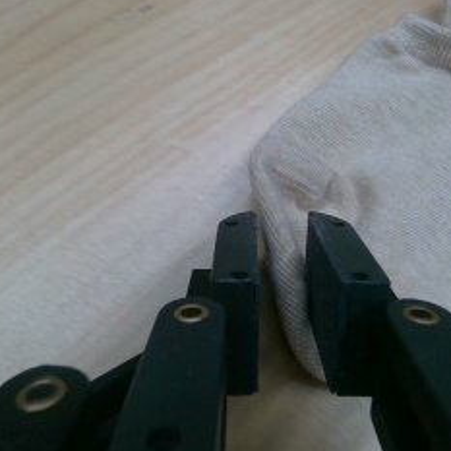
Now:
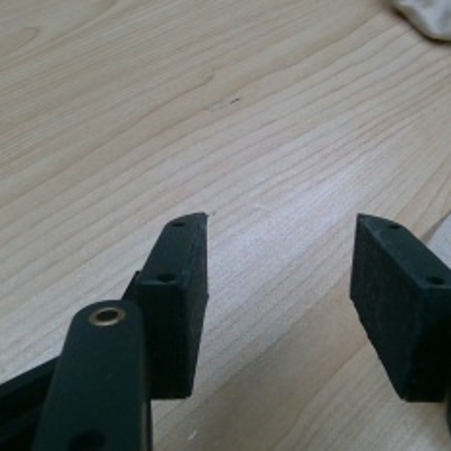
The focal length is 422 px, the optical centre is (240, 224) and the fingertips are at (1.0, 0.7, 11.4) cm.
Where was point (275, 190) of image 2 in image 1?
[198, 122]
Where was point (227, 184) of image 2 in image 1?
[135, 118]
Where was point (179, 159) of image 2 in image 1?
[72, 89]
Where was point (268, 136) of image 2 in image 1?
[188, 53]
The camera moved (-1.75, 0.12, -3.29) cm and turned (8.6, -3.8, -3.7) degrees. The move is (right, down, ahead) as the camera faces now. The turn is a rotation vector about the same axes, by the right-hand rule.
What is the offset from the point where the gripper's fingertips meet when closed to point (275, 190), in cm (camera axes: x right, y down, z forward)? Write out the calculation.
In image 1: (198, 122)
Lens distortion: small
With the camera's turn undone = (198, 122) rotated by (-8.6, 3.8, 3.7) degrees = (231, 186)
Disparity in x = 231 - 275 = -44 px
Pixels from centre = 231 - 240 = -9 px
Depth = (focal length · move right - pixels from centre · move ahead) / disparity = (422 · (-1.75) - (-9) · (-3.29)) / (-44) = (-738.5 - 29.61) / (-44) = -768.11 / (-44) = 17.5 cm
Right of the camera = (x - centre x) · depth / focal length = (275 - 240) · 17.5 / 422 = 1.5 cm
Down from the camera = (y - centre y) · depth / focal length = (190 - 224) · 17.5 / 422 = -1.4 cm
From the fingertips = (right, down, depth) - fingertips = (1.5, -1.4, 17.5) - (1.0, 0.7, 11.4) = (0.5, -2.1, 6.1) cm
Would the fingertips close on that exact spot? no
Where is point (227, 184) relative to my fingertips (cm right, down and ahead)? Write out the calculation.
In image 1: (135, 118)
Lens distortion: small
With the camera's turn undone = (135, 118) rotated by (-8.6, 3.8, 3.7) degrees = (171, 179)
Disparity in x = 171 - 227 = -56 px
Pixels from centre = 171 - 240 = -69 px
Depth = (focal length · move right - pixels from centre · move ahead) / disparity = (422 · (-1.75) - (-69) · (-3.29)) / (-56) = (-738.5 - 227.01) / (-56) = -965.51 / (-56) = 17.2 cm
Right of the camera = (x - centre x) · depth / focal length = (227 - 240) · 17.2 / 422 = -0.5 cm
Down from the camera = (y - centre y) · depth / focal length = (184 - 224) · 17.2 / 422 = -1.6 cm
From the fingertips = (right, down, depth) - fingertips = (-0.5, -1.6, 17.2) - (1.0, 0.7, 11.4) = (-1.5, -2.3, 5.8) cm
Would the fingertips close on that exact spot? no
